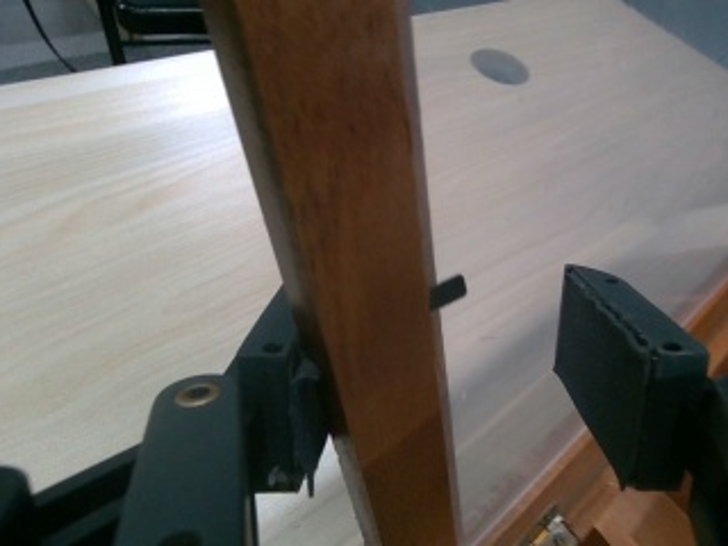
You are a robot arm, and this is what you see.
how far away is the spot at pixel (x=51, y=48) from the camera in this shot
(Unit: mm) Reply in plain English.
In this image, the depth of the spot at pixel (x=51, y=48) is roughly 1199 mm.

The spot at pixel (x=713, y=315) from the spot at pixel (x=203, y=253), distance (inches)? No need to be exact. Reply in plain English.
Going straight from the spot at pixel (x=713, y=315) to the spot at pixel (x=203, y=253) covers 9 in.

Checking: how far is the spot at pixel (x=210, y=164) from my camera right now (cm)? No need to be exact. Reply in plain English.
The distance between the lens and the spot at pixel (x=210, y=164) is 27 cm.

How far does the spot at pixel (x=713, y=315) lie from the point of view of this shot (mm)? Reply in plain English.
Relative to the camera, the spot at pixel (x=713, y=315) sits at a depth of 200 mm.

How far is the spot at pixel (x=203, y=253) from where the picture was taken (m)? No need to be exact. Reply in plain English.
Measured from the camera, the spot at pixel (x=203, y=253) is 0.24 m away.

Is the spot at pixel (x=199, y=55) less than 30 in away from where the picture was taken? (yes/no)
yes

